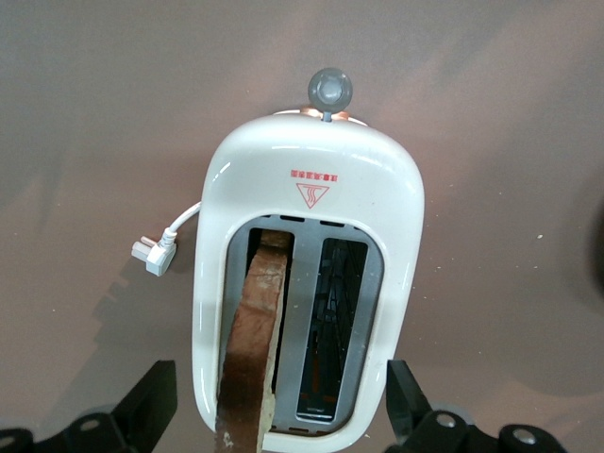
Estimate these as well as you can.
Ignoring sideways offset, the white toaster @ (312, 188) is ahead of the fingertips along the gripper's pointing direction by 0.034 meters.
Relative to where the gripper currently aims, the white toaster @ (312, 188) lies 0.014 meters to the right and 0.082 meters up.
